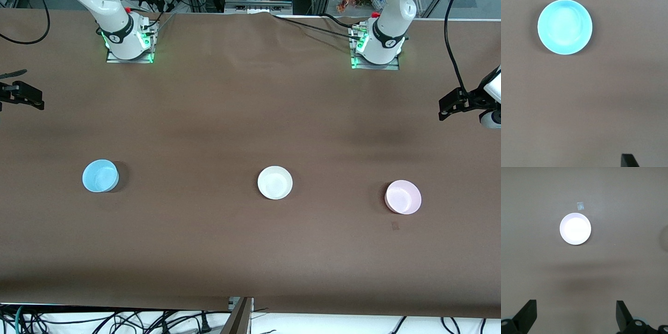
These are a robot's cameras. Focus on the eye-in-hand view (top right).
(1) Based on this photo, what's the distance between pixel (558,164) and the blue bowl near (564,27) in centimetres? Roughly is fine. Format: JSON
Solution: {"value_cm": 39}
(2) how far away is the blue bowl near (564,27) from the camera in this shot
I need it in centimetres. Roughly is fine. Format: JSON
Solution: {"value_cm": 54}
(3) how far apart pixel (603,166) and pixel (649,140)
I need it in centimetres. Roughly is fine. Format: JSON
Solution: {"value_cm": 15}
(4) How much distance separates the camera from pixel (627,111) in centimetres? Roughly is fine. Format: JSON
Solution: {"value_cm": 63}
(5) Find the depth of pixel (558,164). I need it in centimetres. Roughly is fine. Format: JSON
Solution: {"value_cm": 67}
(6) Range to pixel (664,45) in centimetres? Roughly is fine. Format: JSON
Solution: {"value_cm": 58}
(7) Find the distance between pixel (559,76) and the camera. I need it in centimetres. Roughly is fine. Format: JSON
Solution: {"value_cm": 58}
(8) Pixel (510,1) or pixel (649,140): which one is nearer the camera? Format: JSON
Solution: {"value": "pixel (510,1)"}
